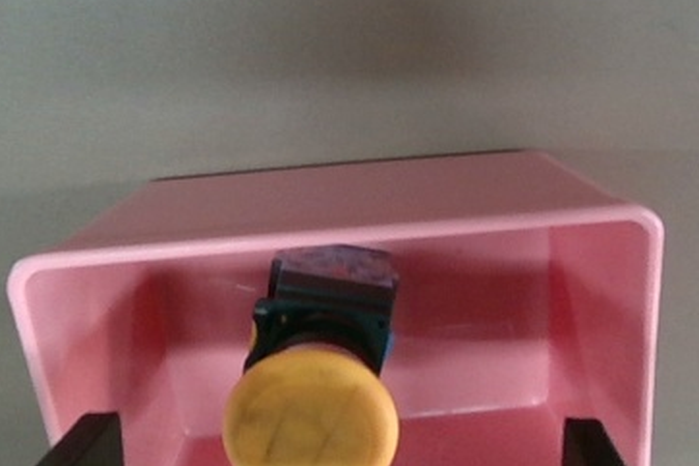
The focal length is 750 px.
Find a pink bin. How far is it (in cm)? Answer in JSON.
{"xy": [524, 314], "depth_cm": 25.2}
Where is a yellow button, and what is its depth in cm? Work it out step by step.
Pixel: (309, 422)
Opposite edges: (224, 428), (396, 428)
Apparent size = 396 - 224 = 172 px
Physical size ≈ 3.8 cm
Distance from the camera = focal length · physical size / apparent size = 750 · 3.8 / 172 = 16.6 cm
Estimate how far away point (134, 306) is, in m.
0.220
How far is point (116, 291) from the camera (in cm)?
20.8
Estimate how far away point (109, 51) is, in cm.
21.8
